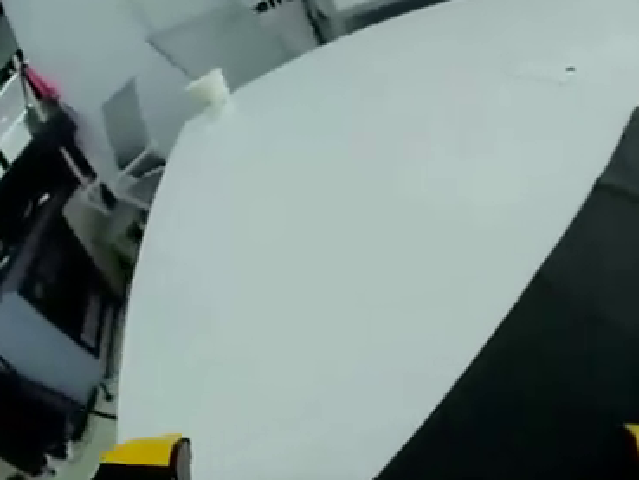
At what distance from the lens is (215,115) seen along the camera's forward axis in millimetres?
663

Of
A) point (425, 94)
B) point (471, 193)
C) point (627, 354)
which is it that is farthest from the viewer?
point (425, 94)

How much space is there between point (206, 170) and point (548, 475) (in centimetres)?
46.0

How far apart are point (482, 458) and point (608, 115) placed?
261mm

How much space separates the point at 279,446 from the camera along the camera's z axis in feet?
0.50

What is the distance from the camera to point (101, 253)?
1.91m

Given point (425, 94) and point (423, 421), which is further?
point (425, 94)

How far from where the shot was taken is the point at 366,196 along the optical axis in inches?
10.02

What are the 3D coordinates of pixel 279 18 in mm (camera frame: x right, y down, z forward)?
(-336, -1409, 2067)

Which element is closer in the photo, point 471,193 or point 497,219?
point 497,219

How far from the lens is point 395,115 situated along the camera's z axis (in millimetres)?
331

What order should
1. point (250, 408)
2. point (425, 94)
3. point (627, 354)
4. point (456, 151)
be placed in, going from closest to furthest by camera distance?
point (627, 354) < point (250, 408) < point (456, 151) < point (425, 94)

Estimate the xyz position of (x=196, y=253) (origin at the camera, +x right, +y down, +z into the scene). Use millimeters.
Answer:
(-109, 10, 312)

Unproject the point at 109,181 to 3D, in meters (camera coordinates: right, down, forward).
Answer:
(-1.378, -0.391, 2.092)

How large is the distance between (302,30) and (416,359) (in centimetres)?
244.2

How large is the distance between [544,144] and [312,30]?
2343 millimetres

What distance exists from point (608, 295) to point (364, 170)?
0.20 metres

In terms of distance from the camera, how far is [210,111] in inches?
25.48

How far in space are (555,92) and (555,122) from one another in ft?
0.19

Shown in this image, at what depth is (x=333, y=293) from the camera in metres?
0.20

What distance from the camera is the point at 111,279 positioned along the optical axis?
1.98 metres

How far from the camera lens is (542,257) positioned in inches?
6.11
